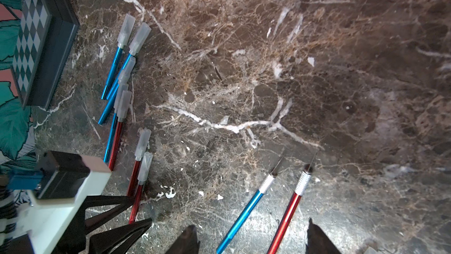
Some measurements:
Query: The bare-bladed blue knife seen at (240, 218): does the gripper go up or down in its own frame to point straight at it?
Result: down
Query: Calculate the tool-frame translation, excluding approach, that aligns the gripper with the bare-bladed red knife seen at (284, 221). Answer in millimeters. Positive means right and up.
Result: [+31, -55]
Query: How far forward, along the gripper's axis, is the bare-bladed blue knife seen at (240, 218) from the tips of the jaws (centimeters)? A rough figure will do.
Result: 7
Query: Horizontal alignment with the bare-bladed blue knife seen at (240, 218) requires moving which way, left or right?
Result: left
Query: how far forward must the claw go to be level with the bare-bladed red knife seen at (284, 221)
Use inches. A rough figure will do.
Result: 2
